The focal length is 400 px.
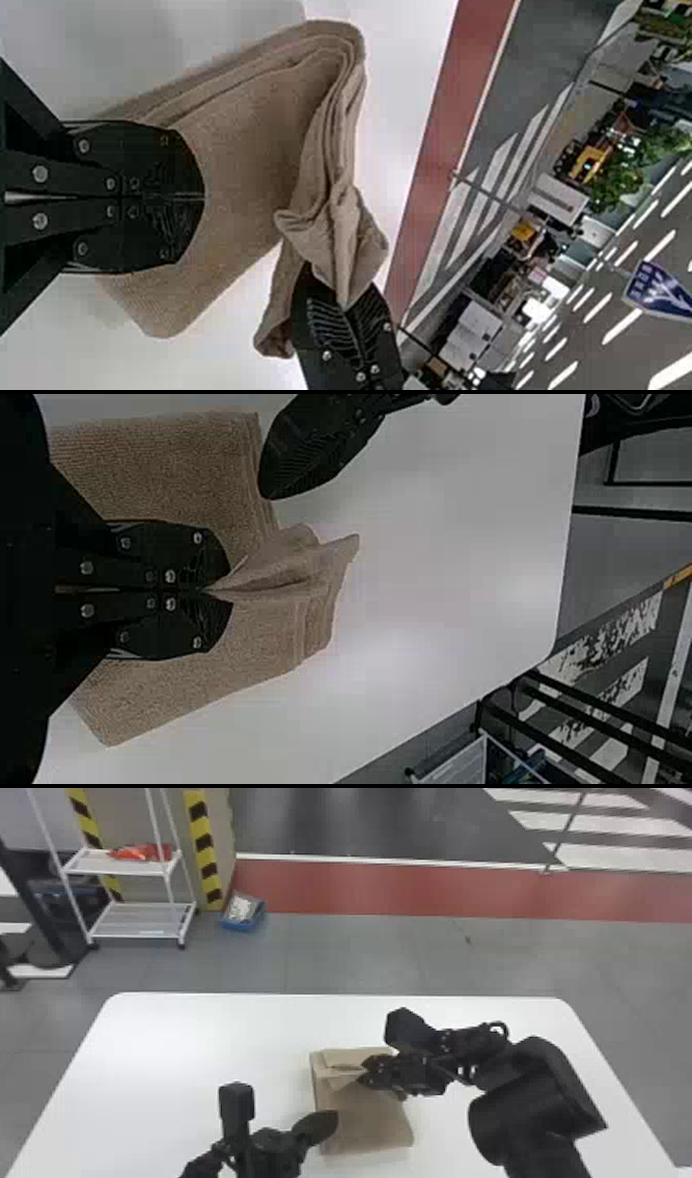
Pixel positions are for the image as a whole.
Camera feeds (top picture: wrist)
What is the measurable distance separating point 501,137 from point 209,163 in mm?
4403

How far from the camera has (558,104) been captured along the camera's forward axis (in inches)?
222.56

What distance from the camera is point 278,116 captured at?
0.267 metres

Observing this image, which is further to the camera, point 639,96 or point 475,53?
point 639,96

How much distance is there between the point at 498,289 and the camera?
8507 millimetres

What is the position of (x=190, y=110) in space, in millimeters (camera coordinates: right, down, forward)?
(-92, -50, 232)

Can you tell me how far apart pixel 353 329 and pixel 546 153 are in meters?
7.634

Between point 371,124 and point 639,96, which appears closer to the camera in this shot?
point 371,124

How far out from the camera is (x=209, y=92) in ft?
0.775

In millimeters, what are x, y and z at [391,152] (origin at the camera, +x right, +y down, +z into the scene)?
(57, -54, 496)

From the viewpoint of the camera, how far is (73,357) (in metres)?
0.283

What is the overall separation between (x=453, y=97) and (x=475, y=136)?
93.8 centimetres

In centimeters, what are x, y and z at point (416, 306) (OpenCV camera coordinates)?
(105.4, 166.6, 587.9)

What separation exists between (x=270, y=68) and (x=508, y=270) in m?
9.187

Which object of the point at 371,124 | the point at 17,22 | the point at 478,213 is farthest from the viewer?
the point at 478,213

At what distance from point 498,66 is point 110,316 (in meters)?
3.273

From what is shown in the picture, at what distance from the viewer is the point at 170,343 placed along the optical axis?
364 millimetres

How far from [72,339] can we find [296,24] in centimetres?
27.5

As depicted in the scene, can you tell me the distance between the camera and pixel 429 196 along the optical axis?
3569mm

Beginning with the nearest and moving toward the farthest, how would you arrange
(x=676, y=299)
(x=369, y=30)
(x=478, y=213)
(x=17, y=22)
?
1. (x=17, y=22)
2. (x=369, y=30)
3. (x=676, y=299)
4. (x=478, y=213)

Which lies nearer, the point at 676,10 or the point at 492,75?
the point at 492,75

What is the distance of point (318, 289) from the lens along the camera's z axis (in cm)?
23.8

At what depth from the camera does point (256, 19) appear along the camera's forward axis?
9.87 inches
